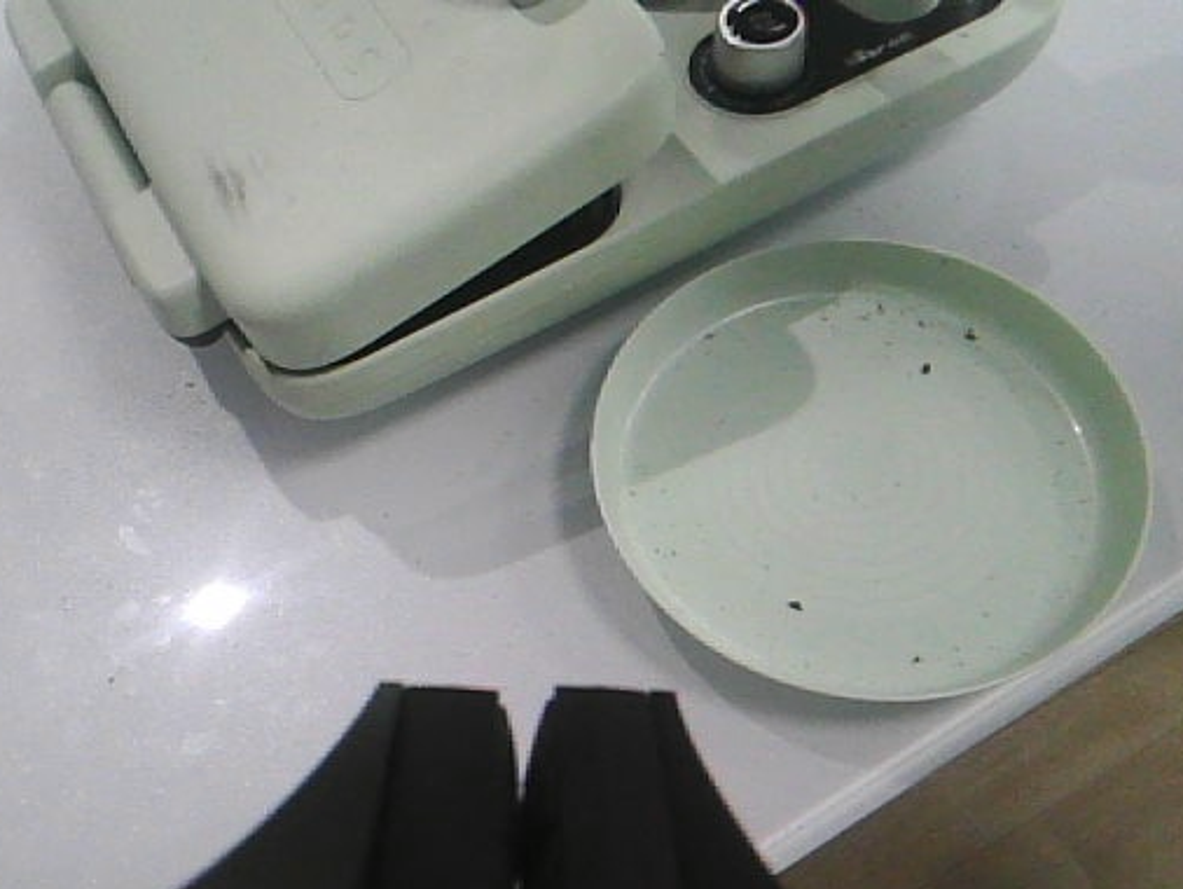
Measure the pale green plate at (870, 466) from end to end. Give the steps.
True size ≈ 18.1 cm
Edge pixels: (595, 471), (1146, 471)
Size in pixels = 1146 − 595 = 551 px
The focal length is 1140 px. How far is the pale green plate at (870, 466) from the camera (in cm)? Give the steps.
Depth = focal length × true size / size in pixels = 1140 × 18.1 / 551 = 37.4 cm
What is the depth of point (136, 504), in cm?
43.0
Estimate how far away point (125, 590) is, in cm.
41.2
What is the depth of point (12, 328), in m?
0.477
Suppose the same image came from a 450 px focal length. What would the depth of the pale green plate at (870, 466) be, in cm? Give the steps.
Depth = focal length × true size / size in pixels = 450 × 18.1 / 551 = 14.8 cm
